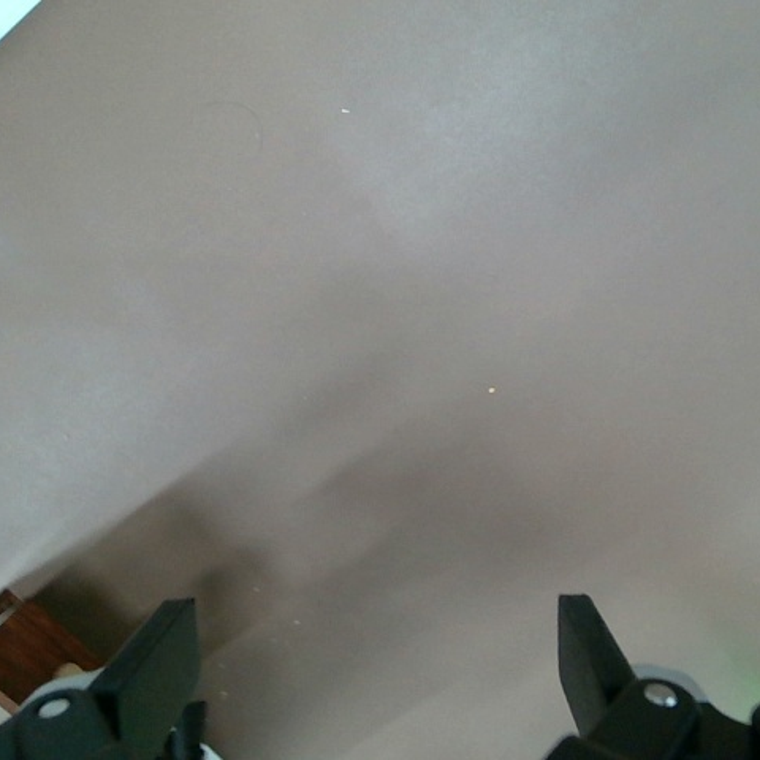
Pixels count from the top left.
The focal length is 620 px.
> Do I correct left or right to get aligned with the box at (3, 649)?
left
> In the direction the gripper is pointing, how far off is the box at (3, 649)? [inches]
about 11 in
